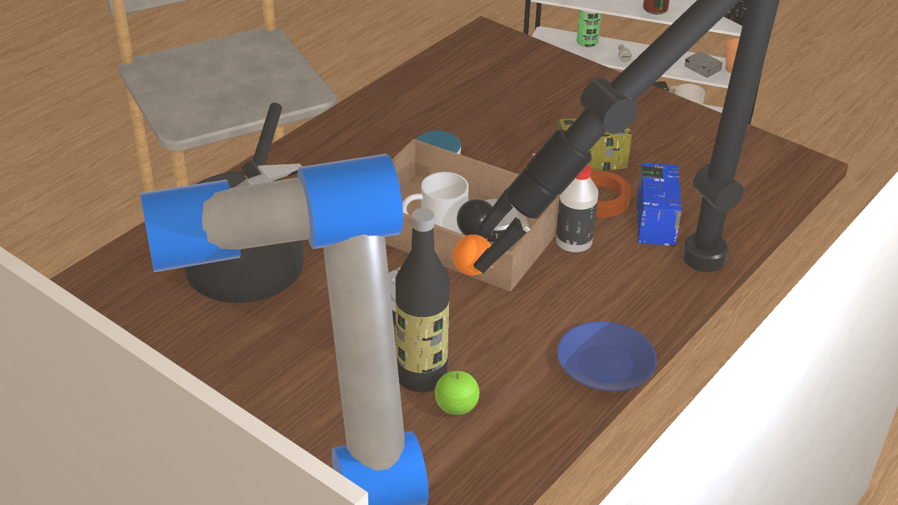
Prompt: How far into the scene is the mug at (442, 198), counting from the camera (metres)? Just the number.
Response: 2.13

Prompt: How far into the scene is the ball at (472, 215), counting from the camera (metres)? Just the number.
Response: 2.00

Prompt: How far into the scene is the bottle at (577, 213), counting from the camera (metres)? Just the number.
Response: 2.02

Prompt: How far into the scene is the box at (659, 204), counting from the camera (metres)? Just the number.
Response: 2.05

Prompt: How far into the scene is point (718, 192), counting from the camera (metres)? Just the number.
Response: 1.93

